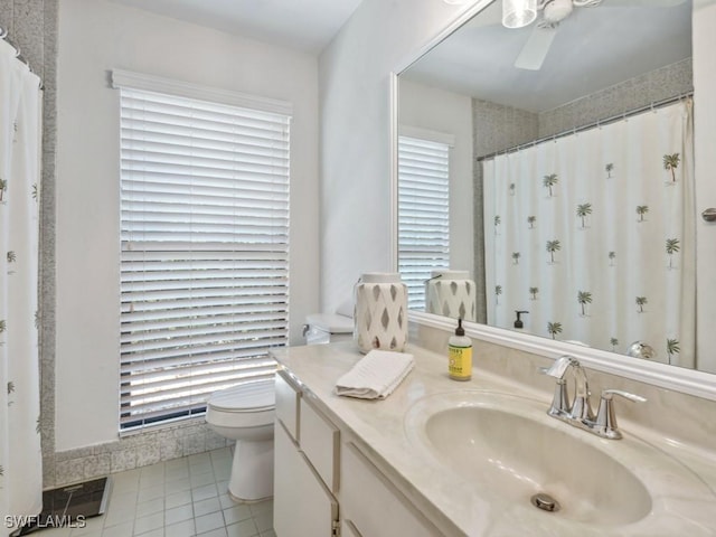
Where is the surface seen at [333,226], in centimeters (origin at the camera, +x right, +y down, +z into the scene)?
(-15, -26, 221)

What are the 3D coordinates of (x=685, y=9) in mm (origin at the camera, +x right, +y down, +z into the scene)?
(670, -530, 719)

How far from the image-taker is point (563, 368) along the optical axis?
2.43ft

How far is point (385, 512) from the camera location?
0.64 meters

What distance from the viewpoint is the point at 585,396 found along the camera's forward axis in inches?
29.6

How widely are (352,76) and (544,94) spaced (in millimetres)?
1255

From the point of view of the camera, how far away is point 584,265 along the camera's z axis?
34.8 inches

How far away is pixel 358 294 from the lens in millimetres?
1278

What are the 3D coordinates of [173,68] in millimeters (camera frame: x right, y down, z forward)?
(-1063, -1154, 2027)

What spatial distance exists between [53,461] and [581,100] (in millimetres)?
2652

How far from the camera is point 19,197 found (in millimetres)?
1483

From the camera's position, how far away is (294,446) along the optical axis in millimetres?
1105

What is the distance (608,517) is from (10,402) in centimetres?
205

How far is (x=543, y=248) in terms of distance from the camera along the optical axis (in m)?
0.99

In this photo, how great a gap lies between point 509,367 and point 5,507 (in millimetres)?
1937

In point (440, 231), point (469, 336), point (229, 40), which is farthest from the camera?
point (229, 40)

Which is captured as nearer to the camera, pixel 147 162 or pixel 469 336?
pixel 469 336

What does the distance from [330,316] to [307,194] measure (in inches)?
34.4

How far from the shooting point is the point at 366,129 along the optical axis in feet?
5.98

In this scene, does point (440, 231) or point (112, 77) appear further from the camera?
point (112, 77)

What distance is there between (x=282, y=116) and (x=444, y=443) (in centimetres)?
218

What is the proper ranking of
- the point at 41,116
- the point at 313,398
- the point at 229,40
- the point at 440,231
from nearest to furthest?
the point at 313,398 < the point at 440,231 < the point at 41,116 < the point at 229,40

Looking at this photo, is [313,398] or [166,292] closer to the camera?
[313,398]
